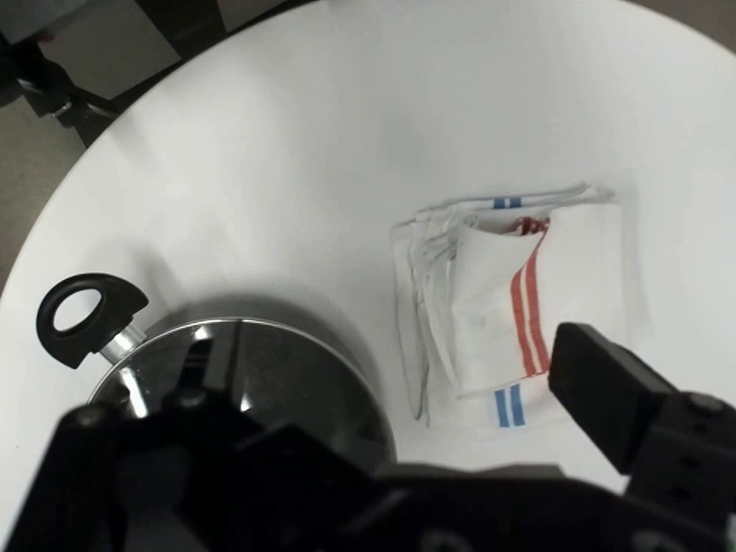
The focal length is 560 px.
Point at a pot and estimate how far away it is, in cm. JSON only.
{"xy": [280, 363], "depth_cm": 48.6}
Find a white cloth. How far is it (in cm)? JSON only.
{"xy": [454, 248], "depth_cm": 46.9}
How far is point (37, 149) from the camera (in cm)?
122.2
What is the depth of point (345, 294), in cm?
52.5
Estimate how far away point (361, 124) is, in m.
0.492
